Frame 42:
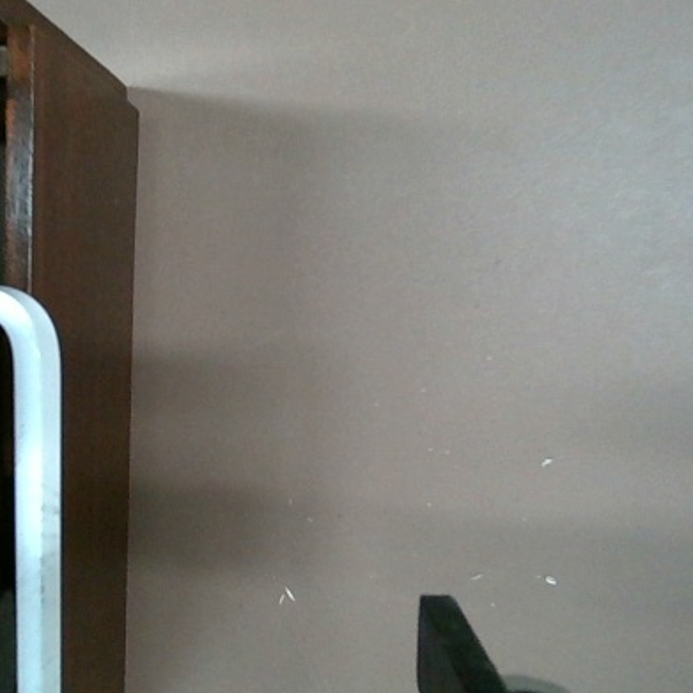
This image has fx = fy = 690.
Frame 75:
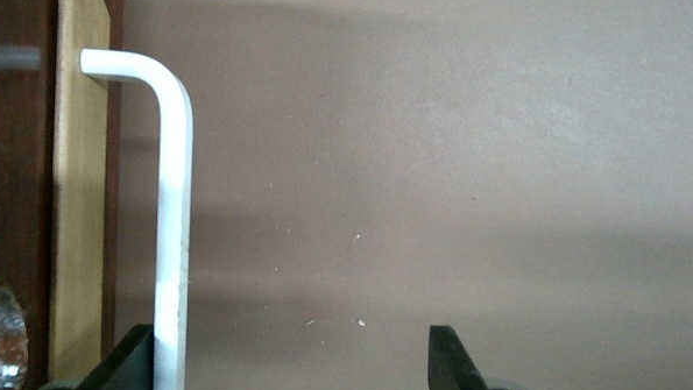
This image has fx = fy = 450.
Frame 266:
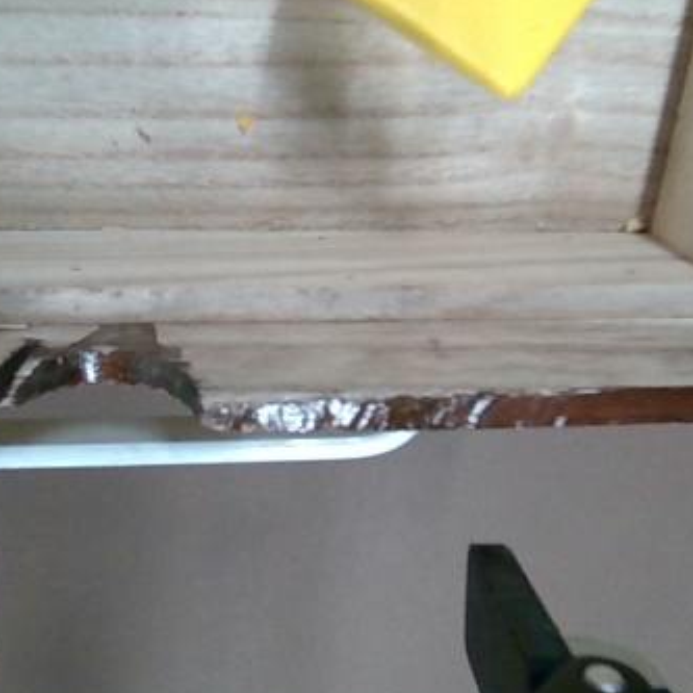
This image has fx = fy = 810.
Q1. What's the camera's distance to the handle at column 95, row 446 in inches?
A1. 8 inches

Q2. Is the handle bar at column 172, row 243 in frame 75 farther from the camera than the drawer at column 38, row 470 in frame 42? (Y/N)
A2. N

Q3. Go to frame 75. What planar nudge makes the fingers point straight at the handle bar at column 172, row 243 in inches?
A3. Left 1 inch, up 2 inches

